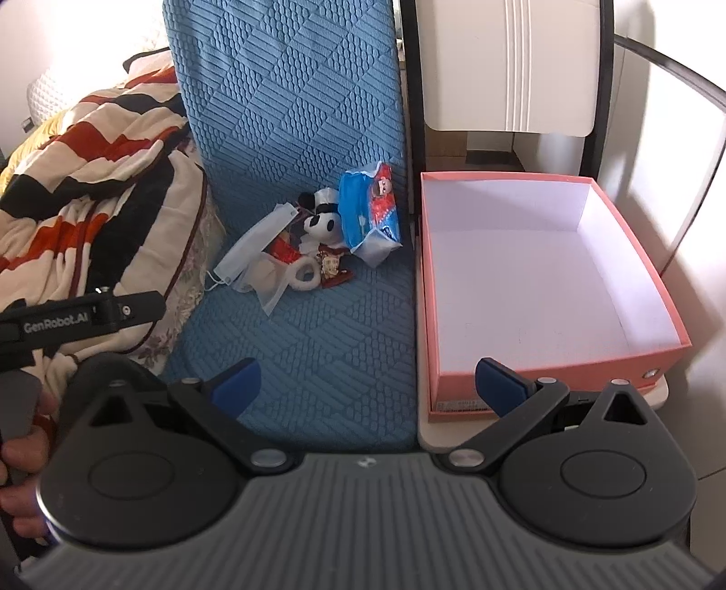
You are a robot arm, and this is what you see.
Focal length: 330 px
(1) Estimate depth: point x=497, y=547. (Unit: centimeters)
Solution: 3.4 centimeters
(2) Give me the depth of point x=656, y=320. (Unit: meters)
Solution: 0.311 meters
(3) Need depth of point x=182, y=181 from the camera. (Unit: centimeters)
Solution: 51.2 centimeters
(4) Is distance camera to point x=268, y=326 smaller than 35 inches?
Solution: yep
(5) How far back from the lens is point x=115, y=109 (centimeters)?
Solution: 58.1 centimeters
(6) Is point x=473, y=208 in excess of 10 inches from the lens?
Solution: yep
